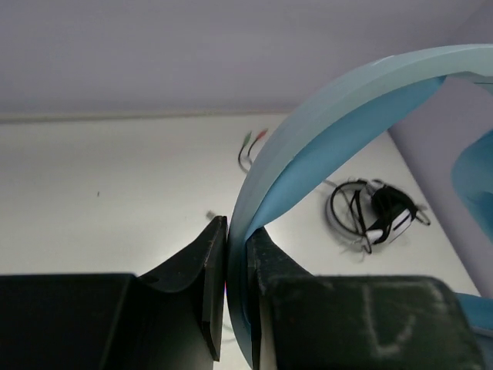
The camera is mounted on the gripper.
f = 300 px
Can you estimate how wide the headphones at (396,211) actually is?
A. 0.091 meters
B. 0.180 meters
B. 0.180 meters
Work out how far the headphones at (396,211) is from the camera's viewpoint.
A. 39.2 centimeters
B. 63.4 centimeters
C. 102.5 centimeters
B. 63.4 centimeters
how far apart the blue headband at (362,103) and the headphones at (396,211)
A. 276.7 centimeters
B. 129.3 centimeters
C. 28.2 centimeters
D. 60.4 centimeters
D. 60.4 centimeters
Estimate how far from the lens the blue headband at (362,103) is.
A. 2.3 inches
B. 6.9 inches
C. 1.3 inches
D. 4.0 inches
D. 4.0 inches
